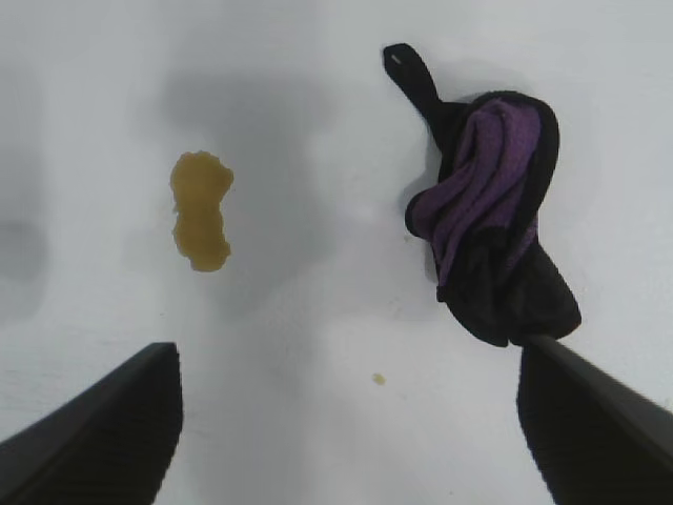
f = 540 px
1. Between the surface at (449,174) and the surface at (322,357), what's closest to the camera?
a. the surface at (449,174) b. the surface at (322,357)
a
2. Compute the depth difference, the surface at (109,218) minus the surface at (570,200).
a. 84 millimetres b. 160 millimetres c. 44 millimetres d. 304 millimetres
a
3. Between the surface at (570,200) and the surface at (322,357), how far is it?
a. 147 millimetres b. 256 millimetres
a
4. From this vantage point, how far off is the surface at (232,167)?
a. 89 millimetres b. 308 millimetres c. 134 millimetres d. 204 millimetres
b
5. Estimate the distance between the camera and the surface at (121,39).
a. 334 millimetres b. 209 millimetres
a
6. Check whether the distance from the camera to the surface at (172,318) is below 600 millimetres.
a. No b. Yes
b
